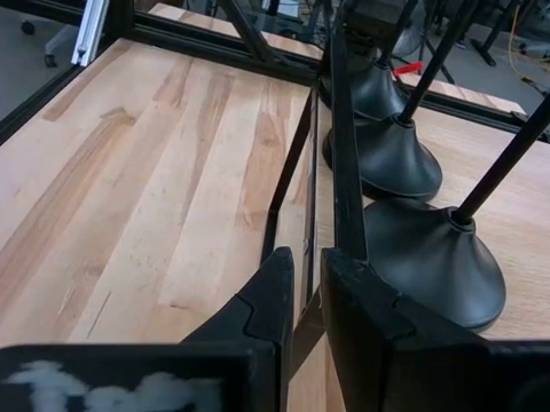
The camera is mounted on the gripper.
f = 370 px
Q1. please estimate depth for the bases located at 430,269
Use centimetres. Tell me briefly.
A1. 13.9 centimeters.

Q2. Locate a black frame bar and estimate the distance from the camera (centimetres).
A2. 339,172, 14.5 centimeters

